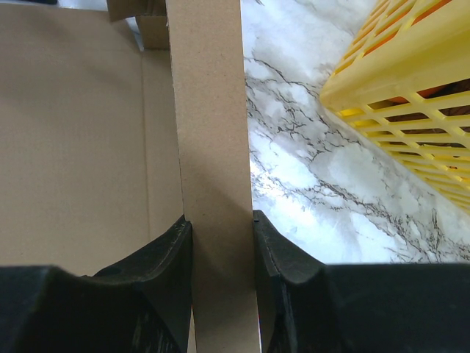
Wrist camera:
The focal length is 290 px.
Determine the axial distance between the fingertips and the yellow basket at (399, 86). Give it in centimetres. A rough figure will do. 4
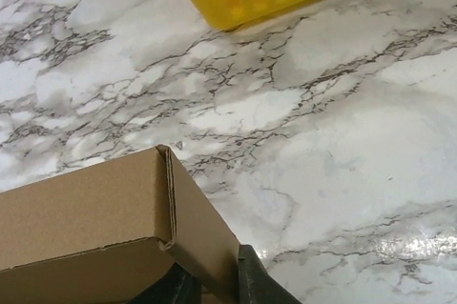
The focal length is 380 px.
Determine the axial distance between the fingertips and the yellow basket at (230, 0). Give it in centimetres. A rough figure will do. 16
